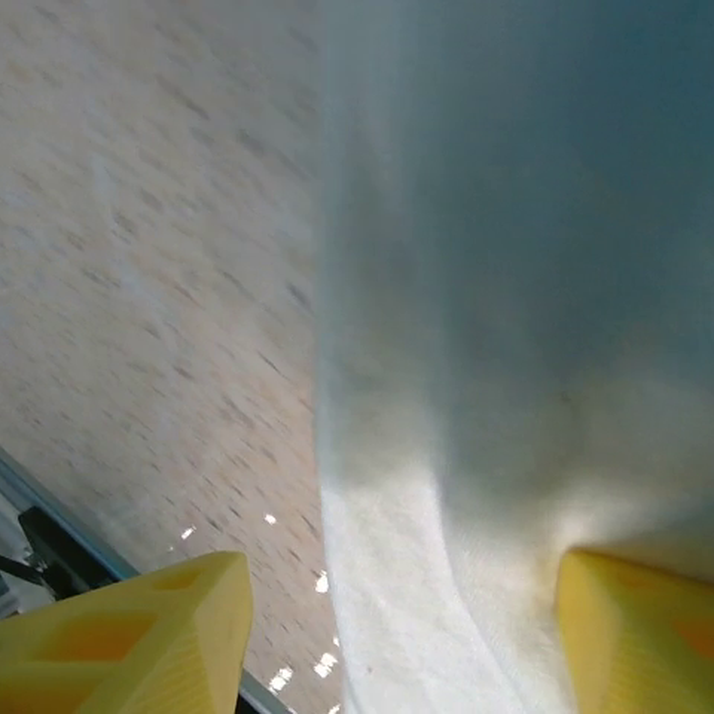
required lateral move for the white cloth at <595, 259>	right
